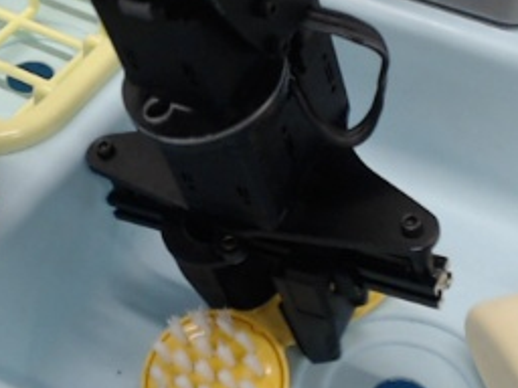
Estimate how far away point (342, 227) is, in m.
0.306
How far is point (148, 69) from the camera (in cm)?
27.8
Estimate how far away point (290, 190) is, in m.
0.311
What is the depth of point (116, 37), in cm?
27.4
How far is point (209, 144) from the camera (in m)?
0.278
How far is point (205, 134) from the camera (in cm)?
27.6
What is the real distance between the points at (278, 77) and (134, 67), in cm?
3.3
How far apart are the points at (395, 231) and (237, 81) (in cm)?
5.9
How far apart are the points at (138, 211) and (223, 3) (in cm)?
11.9
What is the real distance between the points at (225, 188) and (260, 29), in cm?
5.6
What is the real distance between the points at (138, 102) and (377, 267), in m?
0.079
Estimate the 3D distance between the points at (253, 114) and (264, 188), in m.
0.029
